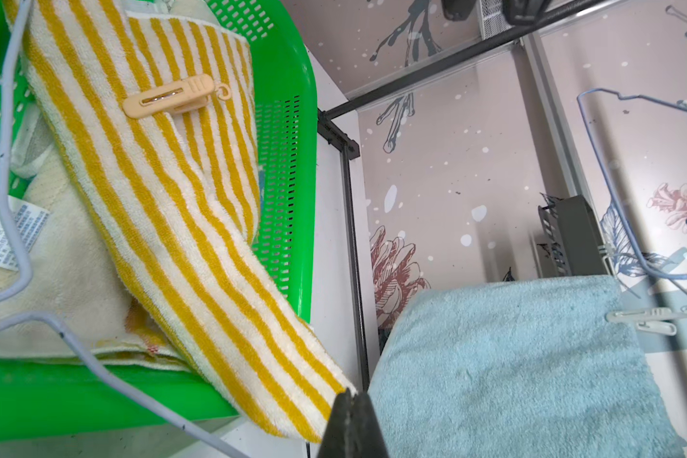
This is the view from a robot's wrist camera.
Suppose the image is mirrored so that its top and bottom trade places. Is the basket at pixel (6, 409) then on the right or left side?
left
If the centre marker had to be moved to sit on the striped towel at pixel (189, 268), should the marker go left or right?
left
